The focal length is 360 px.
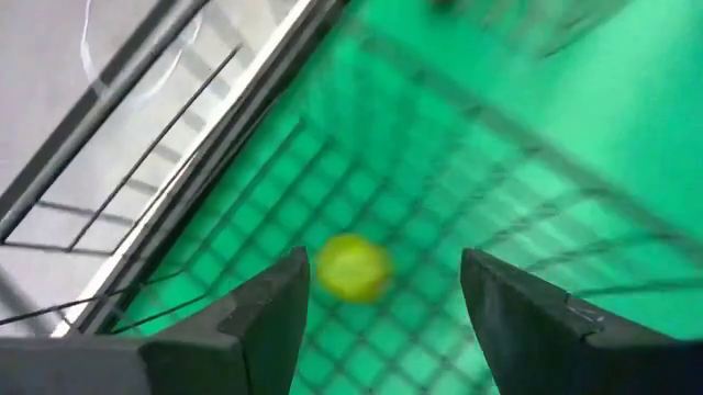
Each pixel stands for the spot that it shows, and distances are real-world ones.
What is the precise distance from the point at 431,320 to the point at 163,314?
198mm

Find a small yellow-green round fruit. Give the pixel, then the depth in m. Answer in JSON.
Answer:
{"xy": [352, 269], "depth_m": 0.210}

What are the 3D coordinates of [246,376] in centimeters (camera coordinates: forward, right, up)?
(6.0, -1.8, -3.0)

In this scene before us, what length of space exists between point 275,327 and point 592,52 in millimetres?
302

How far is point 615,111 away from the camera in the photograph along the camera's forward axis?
0.252 meters

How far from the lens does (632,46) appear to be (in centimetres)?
25.8

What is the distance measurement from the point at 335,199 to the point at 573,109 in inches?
7.31

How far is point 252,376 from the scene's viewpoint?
63 mm

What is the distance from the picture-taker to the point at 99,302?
9.97 inches

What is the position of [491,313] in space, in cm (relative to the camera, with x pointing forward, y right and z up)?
(8.7, 3.3, -2.7)

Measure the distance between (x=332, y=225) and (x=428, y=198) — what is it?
0.241 ft

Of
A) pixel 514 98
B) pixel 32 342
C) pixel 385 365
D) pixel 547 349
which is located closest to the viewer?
pixel 32 342

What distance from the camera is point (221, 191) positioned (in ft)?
0.924

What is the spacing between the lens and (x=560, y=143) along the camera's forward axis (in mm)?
253

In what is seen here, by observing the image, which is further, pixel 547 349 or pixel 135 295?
pixel 135 295

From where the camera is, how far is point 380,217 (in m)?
0.261

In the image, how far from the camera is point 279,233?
0.270 meters

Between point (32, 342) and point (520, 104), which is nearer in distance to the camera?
point (32, 342)
